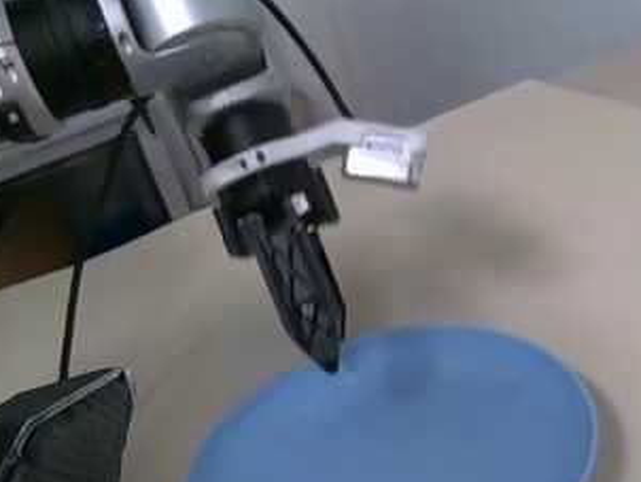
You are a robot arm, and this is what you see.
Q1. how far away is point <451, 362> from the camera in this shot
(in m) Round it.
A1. approximately 0.42 m

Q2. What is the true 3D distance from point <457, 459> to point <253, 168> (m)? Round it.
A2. approximately 0.17 m

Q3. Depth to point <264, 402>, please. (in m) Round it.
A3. approximately 0.43 m

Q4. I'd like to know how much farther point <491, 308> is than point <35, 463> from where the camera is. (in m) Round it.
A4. approximately 0.41 m

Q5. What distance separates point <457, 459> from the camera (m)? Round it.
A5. approximately 0.36 m

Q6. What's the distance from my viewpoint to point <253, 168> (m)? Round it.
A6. approximately 0.43 m

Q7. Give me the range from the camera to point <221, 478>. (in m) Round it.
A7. approximately 0.39 m

